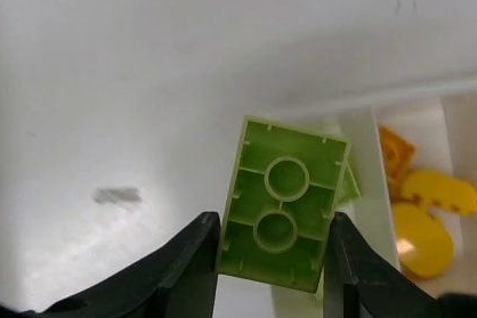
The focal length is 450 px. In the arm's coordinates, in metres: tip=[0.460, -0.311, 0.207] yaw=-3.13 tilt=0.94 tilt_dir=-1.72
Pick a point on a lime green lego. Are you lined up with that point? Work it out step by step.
Lime green lego: pixel (282, 204)
Spot straight below the gripper: (261, 224)
Offset right in the image ~ 0.004 m
Offset up in the image ~ 0.007 m
Image right, in the arm's axes = (cos(yaw), sin(yaw)) = (cos(-3.13), sin(-3.13)) = (-1.000, -0.012)
Image up, in the arm's axes = (-sin(yaw), cos(yaw)) = (0.012, -1.000)
Move = offset right * image right + offset up * image up = 0.004 * (-1.000, -0.012) + 0.007 * (0.012, -1.000) = (-0.004, -0.007) m
New position = tip + move = (0.460, -0.311) + (-0.004, -0.007) = (0.456, -0.318) m
Length of the move = sqrt((-0.004)**2 + (-0.007)**2) = 0.008 m
Lined up (within 0.02 m)? 0.008 < 0.02, so yes
